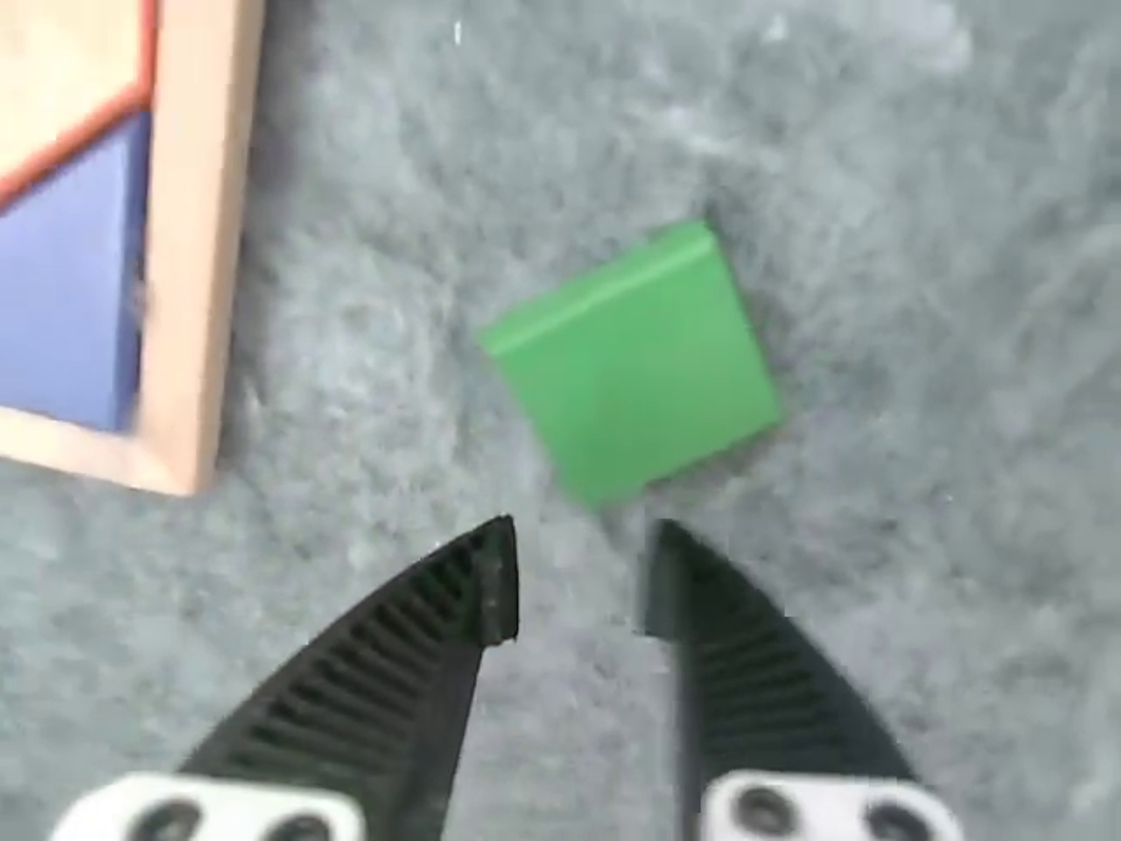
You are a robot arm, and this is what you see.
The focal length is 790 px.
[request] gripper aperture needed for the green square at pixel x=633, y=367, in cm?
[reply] Around 3.8 centimeters
